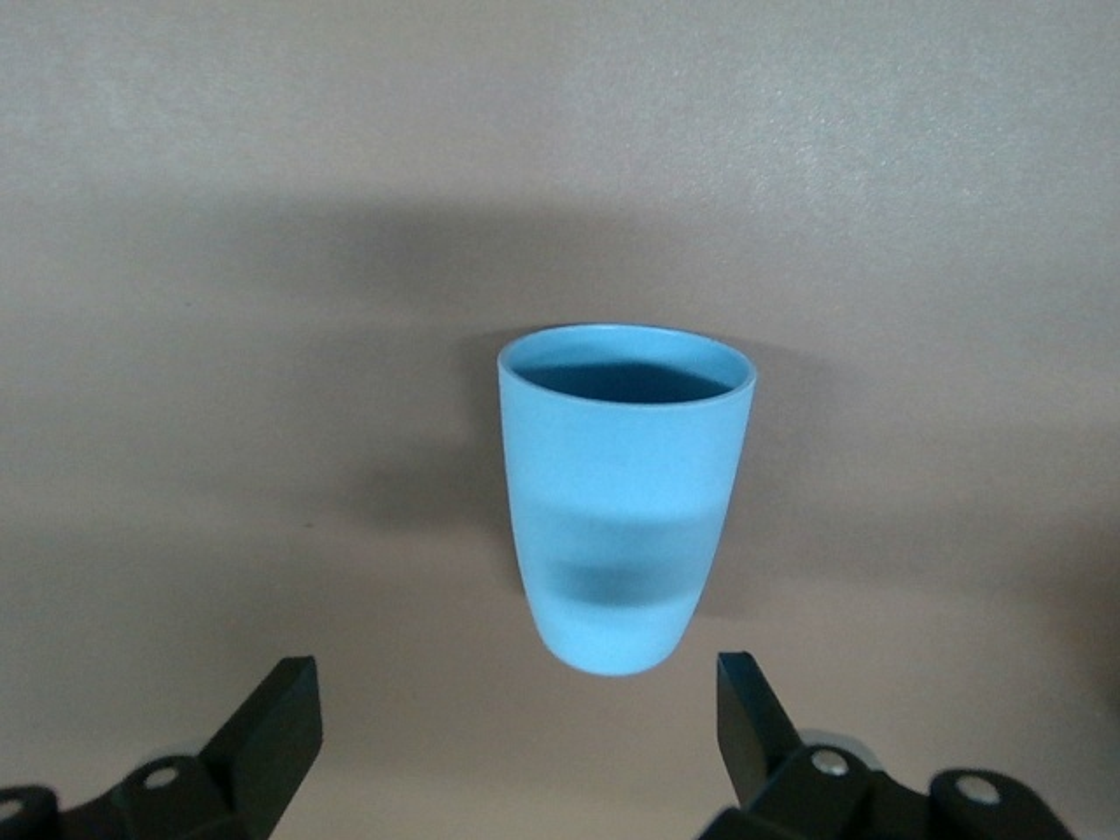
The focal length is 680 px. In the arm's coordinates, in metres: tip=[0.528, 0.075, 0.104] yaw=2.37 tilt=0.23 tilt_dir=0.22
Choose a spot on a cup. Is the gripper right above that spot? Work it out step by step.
Cup: pixel (623, 510)
Spot straight below the gripper: (553, 549)
Error right in the image ≈ 0.023 m
Error up in the image ≈ 0.018 m
Image right, in the arm's axes = (cos(yaw), sin(yaw)) = (cos(2.37), sin(2.37)) = (-0.717, 0.697)
Image up, in the arm's axes = (-sin(yaw), cos(yaw)) = (-0.697, -0.717)
Move = error right × image right + error up × image up = 0.023 × (-0.717, 0.697) + 0.018 × (-0.697, -0.717) = (-0.029, 0.003) m
New position = tip + move = (0.528, 0.075) + (-0.029, 0.003) = (0.499, 0.078) m
Length of the move = √((-0.029)² + 0.003²) = 0.029 m
Lined up (within 0.02 m)? 0.029 ≥ 0.02, so no
